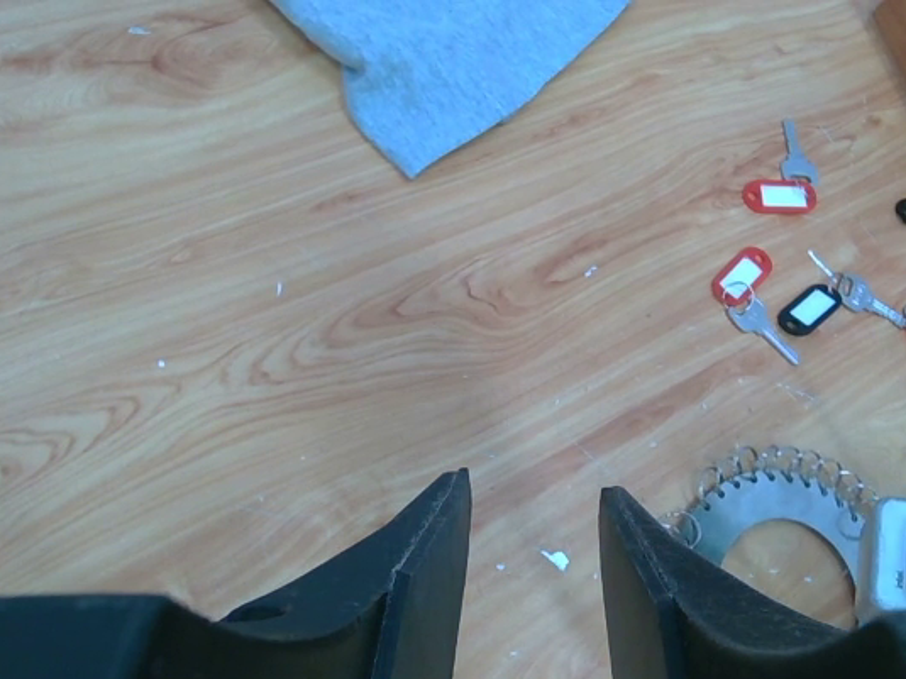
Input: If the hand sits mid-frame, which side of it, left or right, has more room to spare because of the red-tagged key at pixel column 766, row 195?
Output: left
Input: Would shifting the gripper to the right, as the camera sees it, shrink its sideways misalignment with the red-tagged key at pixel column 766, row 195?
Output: yes
